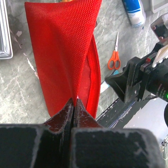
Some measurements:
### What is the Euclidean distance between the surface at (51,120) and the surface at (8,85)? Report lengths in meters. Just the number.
0.160

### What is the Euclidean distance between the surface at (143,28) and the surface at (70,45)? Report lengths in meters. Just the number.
0.357

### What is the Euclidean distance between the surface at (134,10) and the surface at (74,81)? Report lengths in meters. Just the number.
0.285

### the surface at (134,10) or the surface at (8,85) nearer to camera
surface at (8,85)

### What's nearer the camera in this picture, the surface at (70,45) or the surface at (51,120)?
surface at (51,120)

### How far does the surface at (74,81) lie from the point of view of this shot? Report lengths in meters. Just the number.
0.120

